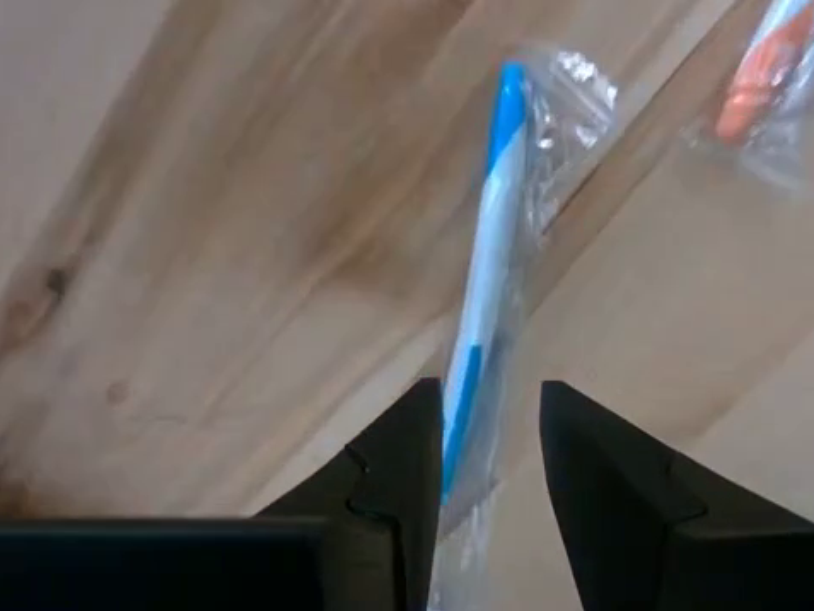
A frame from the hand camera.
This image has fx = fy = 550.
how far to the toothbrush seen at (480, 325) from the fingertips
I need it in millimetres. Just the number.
31
